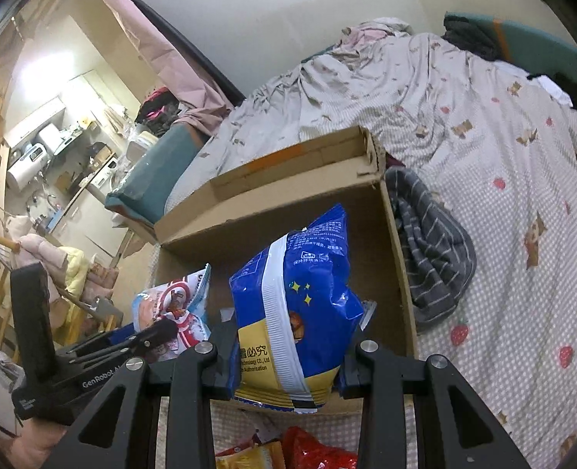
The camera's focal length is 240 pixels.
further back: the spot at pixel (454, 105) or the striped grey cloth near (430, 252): The spot at pixel (454, 105).
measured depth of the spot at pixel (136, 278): 167.4 cm.
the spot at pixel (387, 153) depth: 35.5 cm.
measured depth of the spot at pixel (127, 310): 145.5 cm.
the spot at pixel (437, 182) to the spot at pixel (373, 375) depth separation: 23.0 cm.
